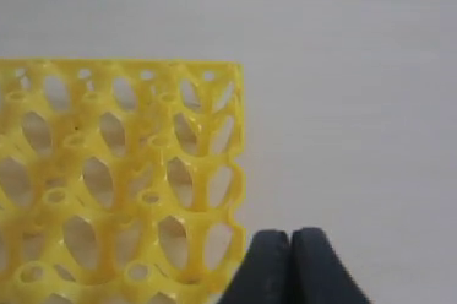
With respect to the gripper, is the yellow tray @ x=75, y=191 located on the left or on the right?
Answer:
left
